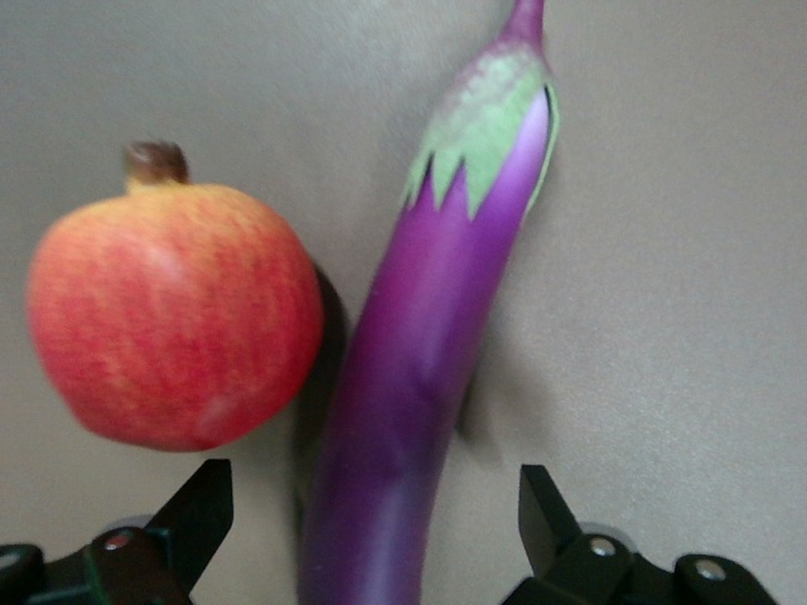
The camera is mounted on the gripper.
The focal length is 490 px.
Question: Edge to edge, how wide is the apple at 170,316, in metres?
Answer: About 0.068 metres, judging by the image.

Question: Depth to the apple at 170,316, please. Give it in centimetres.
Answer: Its depth is about 10.8 centimetres.

